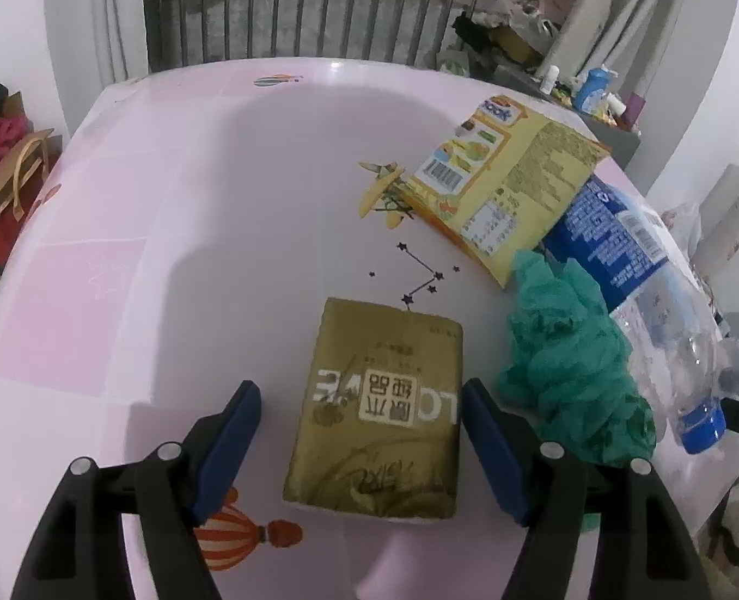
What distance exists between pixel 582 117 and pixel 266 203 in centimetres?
105.4

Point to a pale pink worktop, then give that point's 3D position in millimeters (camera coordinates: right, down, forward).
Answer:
(153,216), at (-125, -49, 160)

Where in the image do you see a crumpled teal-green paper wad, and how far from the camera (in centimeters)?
(572, 369), 10.5 centimeters

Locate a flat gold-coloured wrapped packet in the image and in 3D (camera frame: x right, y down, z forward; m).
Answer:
[382,412], at (0.004, 0.033, 0.095)

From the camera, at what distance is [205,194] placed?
0.580ft

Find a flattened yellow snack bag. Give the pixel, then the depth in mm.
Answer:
[501,178], 165 mm

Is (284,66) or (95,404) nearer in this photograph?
(95,404)

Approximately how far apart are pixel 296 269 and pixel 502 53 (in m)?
1.671

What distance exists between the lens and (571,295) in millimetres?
119

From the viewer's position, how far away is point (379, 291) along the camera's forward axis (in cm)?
15.6

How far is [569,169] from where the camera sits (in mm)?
145

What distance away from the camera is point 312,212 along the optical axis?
0.180 metres

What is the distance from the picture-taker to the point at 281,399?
11.8 cm

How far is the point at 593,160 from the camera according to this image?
0.139 meters

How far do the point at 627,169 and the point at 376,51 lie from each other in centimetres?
161.9

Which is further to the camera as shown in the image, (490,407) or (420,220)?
(420,220)

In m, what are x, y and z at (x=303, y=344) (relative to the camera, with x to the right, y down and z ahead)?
(-0.027, 0.018, 0.133)

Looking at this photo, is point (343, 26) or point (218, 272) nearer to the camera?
point (218, 272)

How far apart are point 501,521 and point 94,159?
0.355 meters

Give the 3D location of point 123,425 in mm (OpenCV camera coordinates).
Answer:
(-95, 49, 97)

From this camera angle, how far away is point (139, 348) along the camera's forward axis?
116 mm
